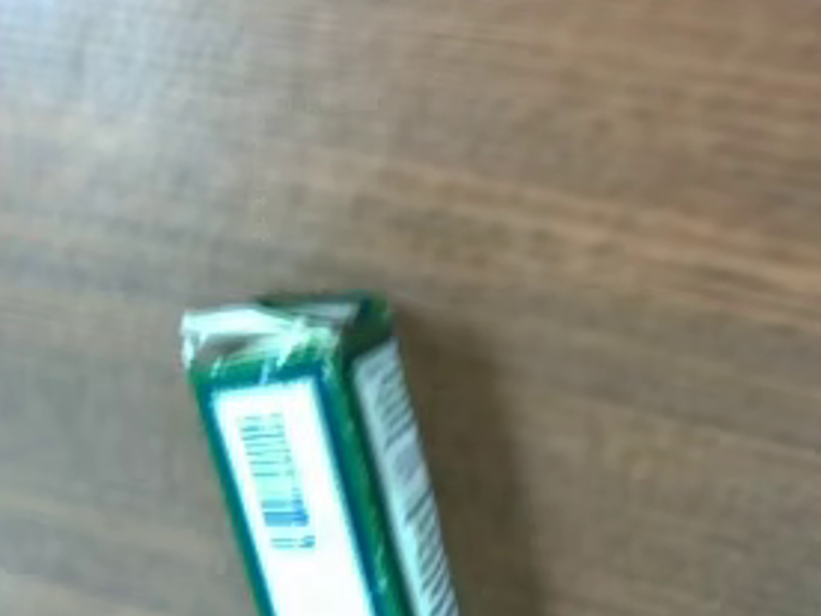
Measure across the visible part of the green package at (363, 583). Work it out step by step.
Physical size ≈ 3.1 cm
Opposite edges: (259, 608), (444, 564)
Size in the image = √((444 - 259)² + (608 - 564)²) = 190 px
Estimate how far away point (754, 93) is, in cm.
14.7
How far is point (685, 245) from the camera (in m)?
0.155
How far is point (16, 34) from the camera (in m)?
0.170
